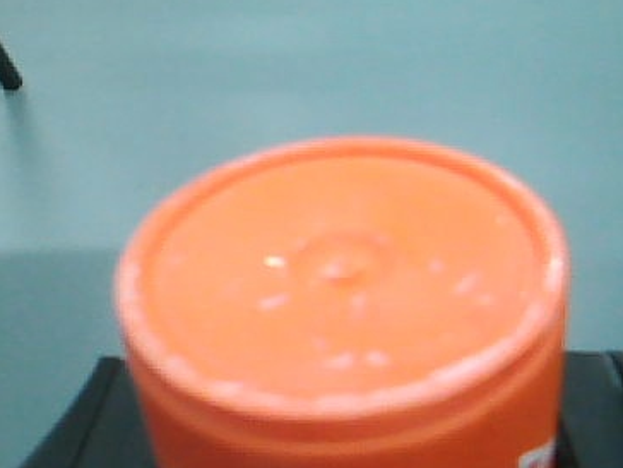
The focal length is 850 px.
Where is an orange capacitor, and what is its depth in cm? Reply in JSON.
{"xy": [344, 366], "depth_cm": 8.9}
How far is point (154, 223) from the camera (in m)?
0.113
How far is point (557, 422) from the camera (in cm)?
10.6
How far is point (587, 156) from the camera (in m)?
1.758
